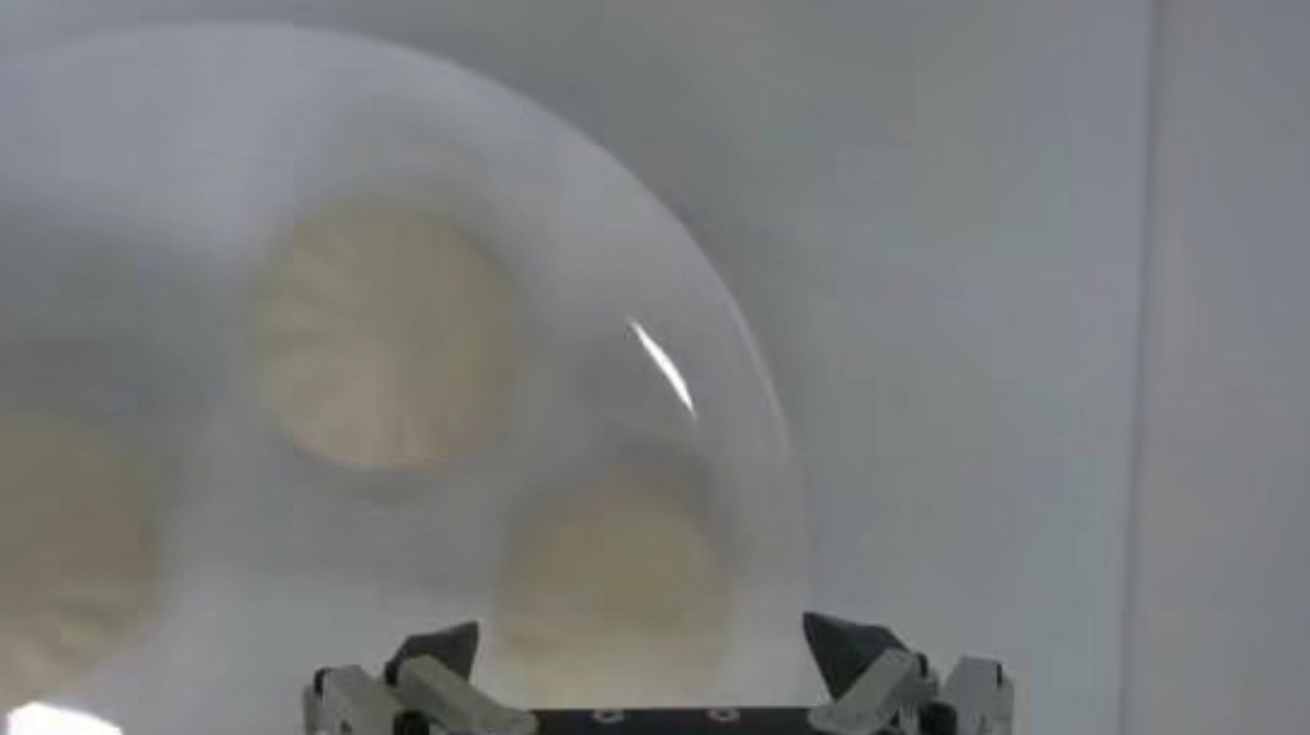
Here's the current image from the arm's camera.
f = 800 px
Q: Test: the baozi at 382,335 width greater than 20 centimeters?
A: no
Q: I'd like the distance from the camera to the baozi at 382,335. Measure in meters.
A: 0.252 meters
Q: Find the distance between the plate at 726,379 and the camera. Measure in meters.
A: 0.276 meters
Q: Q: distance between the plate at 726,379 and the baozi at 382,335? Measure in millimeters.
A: 115 millimeters
